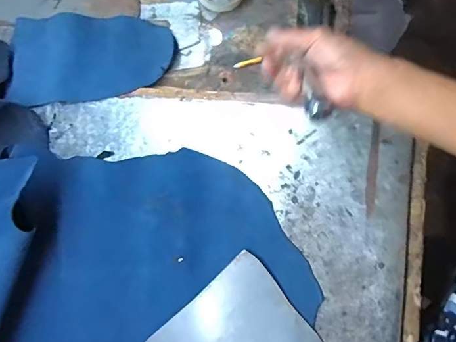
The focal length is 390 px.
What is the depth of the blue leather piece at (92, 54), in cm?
65.5
